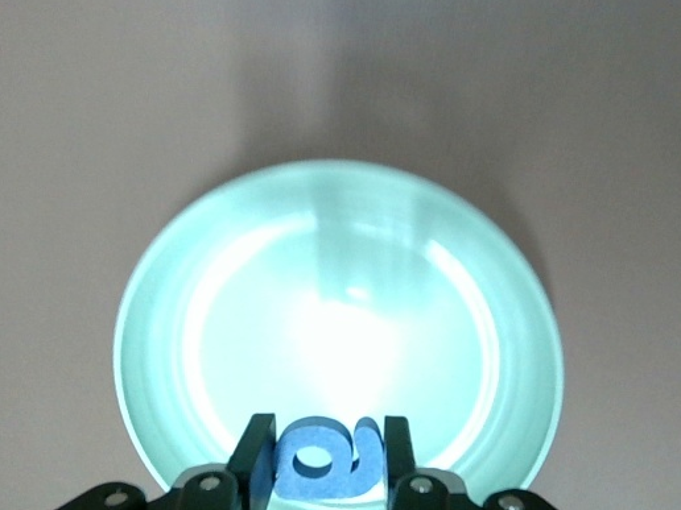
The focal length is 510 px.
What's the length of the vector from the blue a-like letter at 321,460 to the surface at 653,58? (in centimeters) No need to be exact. 20 centimetres
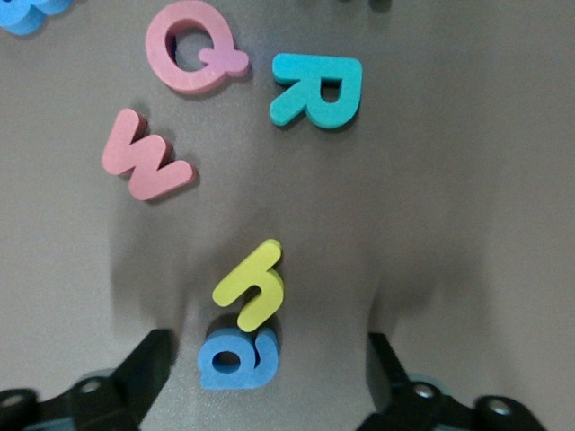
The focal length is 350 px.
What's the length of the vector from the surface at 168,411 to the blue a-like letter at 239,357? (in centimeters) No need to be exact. 4 centimetres
